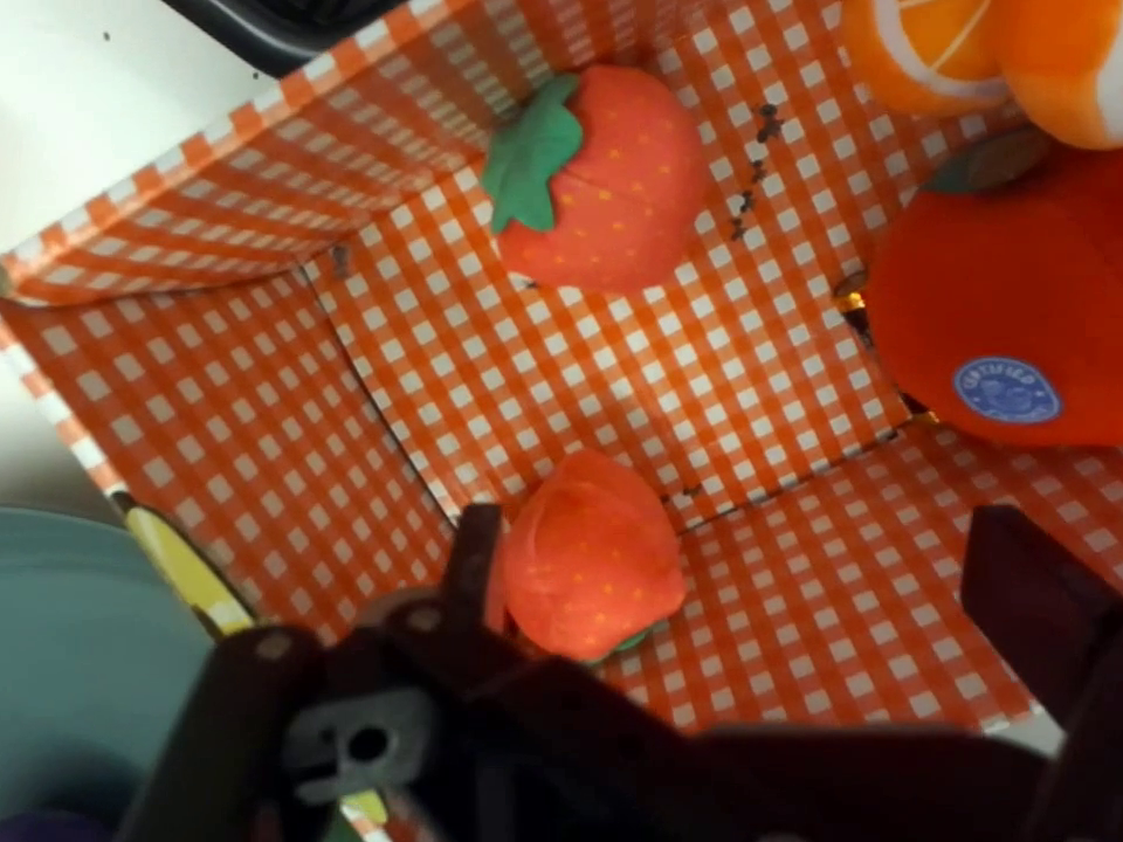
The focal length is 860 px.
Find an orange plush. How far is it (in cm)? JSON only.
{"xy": [1110, 60], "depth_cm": 15.6}
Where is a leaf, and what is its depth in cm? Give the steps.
Location: (1008, 161)
Opposite edges: (934, 192), (1047, 136)
Span in the image = √((1047 − 934)² + (192 − 136)²) = 126 px
Actual span ≈ 2.7 cm
Depth = focal length × actual span / span in the image = 860 × 2.7 / 126 = 18.4 cm
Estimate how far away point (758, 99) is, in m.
0.233
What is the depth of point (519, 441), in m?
0.262
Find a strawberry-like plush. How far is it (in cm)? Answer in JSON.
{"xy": [592, 560], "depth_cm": 21.9}
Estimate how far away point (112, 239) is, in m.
0.159
